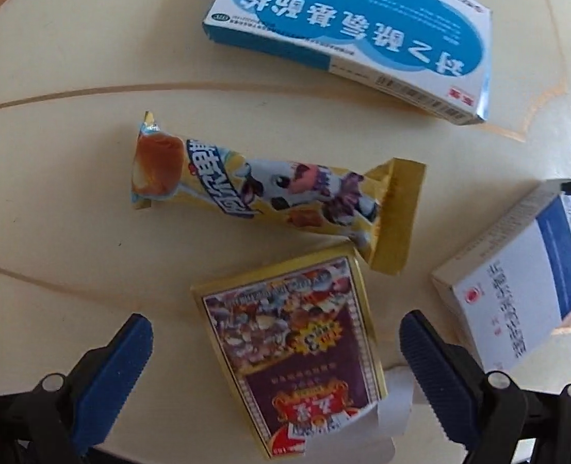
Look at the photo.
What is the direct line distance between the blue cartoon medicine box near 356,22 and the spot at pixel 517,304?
approx 5.1 in

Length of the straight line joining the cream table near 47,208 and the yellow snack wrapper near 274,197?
4.8 in or so.

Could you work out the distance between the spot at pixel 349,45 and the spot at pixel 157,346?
Around 5.9 in.

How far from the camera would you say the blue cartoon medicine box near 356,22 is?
It's roughly 3.7 in from the lens.

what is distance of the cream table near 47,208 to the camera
Maybe 5.0 in.

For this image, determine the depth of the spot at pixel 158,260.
5.1 in from the camera.

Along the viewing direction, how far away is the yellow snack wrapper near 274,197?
It's 3.8 in away.

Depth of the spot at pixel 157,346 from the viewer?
I'd estimate 5.3 in.

